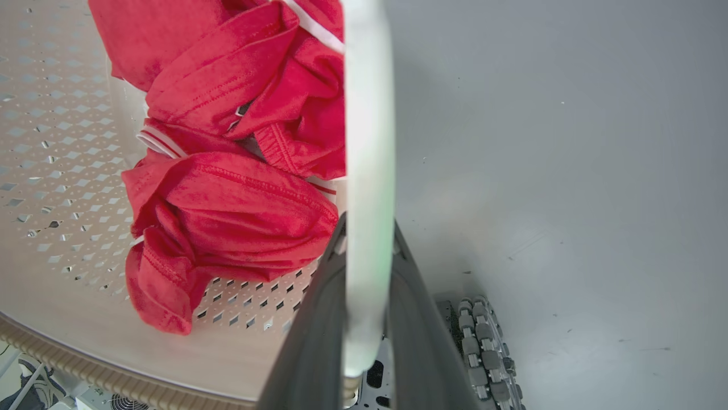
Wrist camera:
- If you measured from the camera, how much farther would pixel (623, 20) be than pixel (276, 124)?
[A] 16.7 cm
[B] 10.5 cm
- B
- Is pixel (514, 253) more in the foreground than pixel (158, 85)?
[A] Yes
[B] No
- B
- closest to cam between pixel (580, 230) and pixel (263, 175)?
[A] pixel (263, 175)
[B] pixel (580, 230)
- A
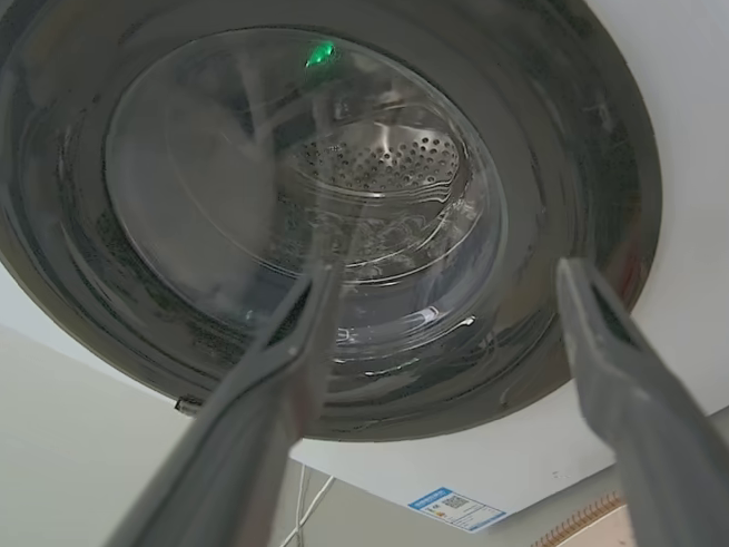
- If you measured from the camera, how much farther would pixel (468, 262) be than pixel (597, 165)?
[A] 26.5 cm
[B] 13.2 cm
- B
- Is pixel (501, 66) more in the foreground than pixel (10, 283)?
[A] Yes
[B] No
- A
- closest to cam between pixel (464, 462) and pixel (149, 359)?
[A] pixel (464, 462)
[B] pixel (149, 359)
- B
